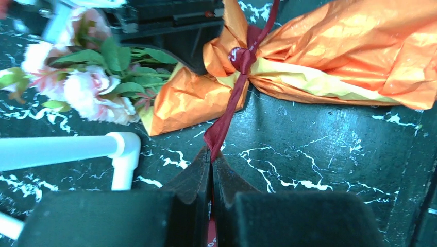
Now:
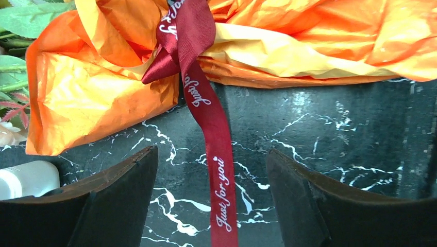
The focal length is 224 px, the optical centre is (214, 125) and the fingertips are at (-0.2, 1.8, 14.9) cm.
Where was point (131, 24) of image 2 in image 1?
[224, 55]
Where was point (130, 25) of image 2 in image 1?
[223, 57]
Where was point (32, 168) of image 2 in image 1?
[129, 136]
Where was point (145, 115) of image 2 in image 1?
[221, 110]
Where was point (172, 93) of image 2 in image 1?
[240, 100]
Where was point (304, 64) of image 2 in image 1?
[332, 88]
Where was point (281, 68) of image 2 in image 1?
[316, 90]
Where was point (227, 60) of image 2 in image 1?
[280, 82]
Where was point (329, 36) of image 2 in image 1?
[354, 72]
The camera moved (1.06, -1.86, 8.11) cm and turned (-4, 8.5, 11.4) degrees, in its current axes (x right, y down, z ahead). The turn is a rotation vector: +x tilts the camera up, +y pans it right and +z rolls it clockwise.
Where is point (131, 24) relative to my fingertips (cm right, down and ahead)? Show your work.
Same point in image 1: (224, 55)
Lens distortion: small
Corrected for the turn = (224, 55) rotated by (4, -8.5, -11.4) degrees = (175, 40)
Shift in x = 175 - 131 = 44 px
Pixels from centre = 175 - 214 = -39 px
Depth = (focal length * move right - pixels from centre * move ahead) / shift = (224 * 1.06 - (-39) * 8.11) / 44 = (237.44 - (-316.29)) / 44 = 553.73 / 44 = 12.6 cm
Right of the camera ~ -4.8 cm
Down from the camera ~ -5.8 cm
Offset = (right, down, depth) - fingertips = (-4.8, -5.8, 12.6) - (-0.2, 1.8, 14.9) = (-4.6, -7.6, -2.3) cm
Between the fingers? no
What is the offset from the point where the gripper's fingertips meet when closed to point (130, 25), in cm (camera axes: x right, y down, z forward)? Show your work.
Same point in image 1: (223, 57)
Lens distortion: small
Corrected for the turn = (223, 57) rotated by (4, -8.5, -11.4) degrees = (174, 42)
Shift in x = 174 - 130 = 44 px
Pixels from centre = 174 - 214 = -40 px
Depth = (focal length * move right - pixels from centre * move ahead) / shift = (224 * 1.06 - (-40) * 8.11) / 44 = (237.44 - (-324.4)) / 44 = 561.84 / 44 = 12.8 cm
Right of the camera = (x - centre x) * depth / focal length = (130 - 214) * 12.8 / 224 = -4.8 cm
Down from the camera = (y - centre y) * depth / focal length = (25 - 125) * 12.8 / 224 = -5.7 cm
Offset = (right, down, depth) - fingertips = (-4.8, -5.7, 12.8) - (-0.2, 1.8, 14.9) = (-4.6, -7.5, -2.1) cm
Between the fingers? no
